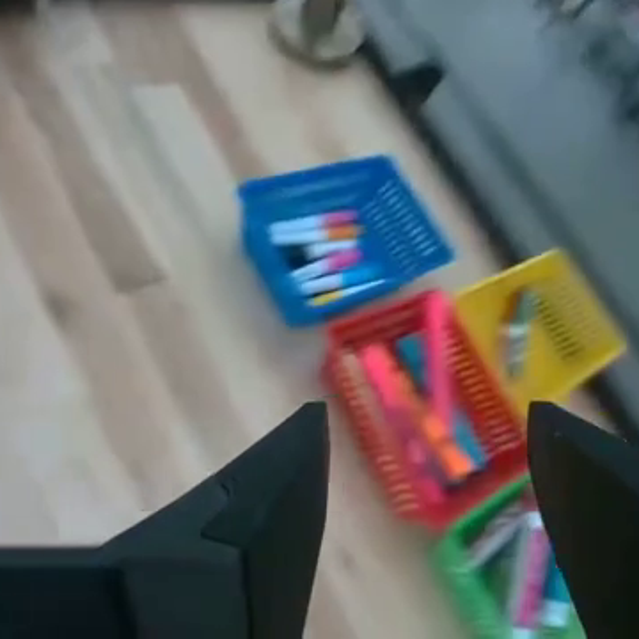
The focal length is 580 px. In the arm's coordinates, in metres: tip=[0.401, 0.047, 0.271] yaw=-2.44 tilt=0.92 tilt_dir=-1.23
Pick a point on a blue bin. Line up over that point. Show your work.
Blue bin: pixel (361, 185)
Where the gripper would land: (186, 556)
Error right in the picture ≈ 0.102 m
Error up in the picture ≈ 0.310 m
Picture right, in the arm's axes = (cos(yaw), sin(yaw)) = (cos(-2.44), sin(-2.44)) = (-0.764, -0.645)
Picture up, in the arm's axes = (-sin(yaw), cos(yaw)) = (0.645, -0.764)
Move = error right × picture right + error up × picture up = 0.102 × (-0.764, -0.645) + 0.310 × (0.645, -0.764) = (0.122, -0.303) m
Goal = tip + move = (0.401, 0.047) + (0.122, -0.303) = (0.523, -0.256) m
Distance to move = √(0.122² + (-0.303)²) = 0.327 m
Lined up before the move (within 0.02 m)? 0.327 ≥ 0.02, so no
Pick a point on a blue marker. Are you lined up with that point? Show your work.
Blue marker: pixel (409, 347)
Where the gripper would land: (186, 556)
Error right in the picture ≈ 0.148 m
Error up in the picture ≈ 0.163 m
Picture right, in the arm's axes = (cos(yaw), sin(yaw)) = (cos(-2.44), sin(-2.44)) = (-0.764, -0.645)
Picture up, in the arm's axes = (-sin(yaw), cos(yaw)) = (0.645, -0.764)
Move = error right × picture right + error up × picture up = 0.148 × (-0.764, -0.645) + 0.163 × (0.645, -0.764) = (-0.008, -0.220) m
Goal = tip + move = (0.401, 0.047) + (-0.008, -0.220) = (0.393, -0.173) m
Distance to move = √((-0.008)² + (-0.220)²) = 0.220 m
Lined up (within 0.02 m)? 0.220 ≥ 0.02, so no
